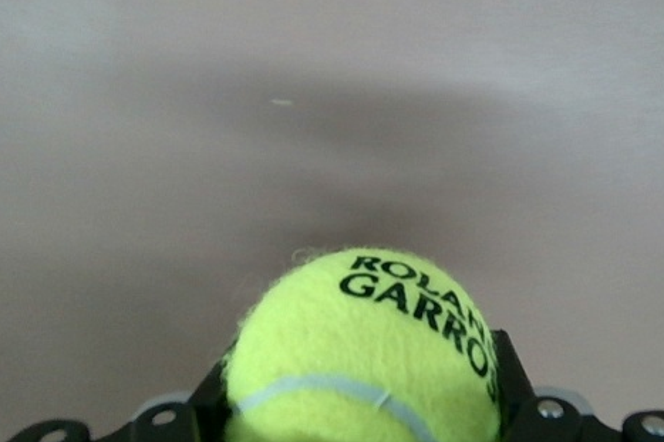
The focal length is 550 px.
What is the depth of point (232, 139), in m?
0.344
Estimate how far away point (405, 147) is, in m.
0.334
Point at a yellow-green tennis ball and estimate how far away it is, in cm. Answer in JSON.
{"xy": [363, 363], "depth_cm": 11.4}
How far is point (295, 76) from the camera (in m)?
0.336
